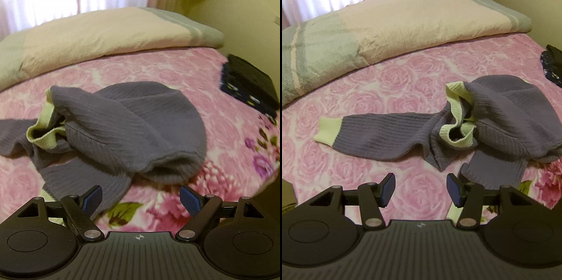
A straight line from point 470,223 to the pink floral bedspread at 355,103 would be 47.1 cm long.
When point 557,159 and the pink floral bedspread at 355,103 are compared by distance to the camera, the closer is point 557,159.
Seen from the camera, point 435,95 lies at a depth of 47.4 cm.
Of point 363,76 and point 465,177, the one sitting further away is point 363,76.
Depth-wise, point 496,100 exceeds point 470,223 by 25.8 cm.
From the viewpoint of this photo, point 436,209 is 32.8 cm away.
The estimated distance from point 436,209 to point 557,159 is 35.3 cm.
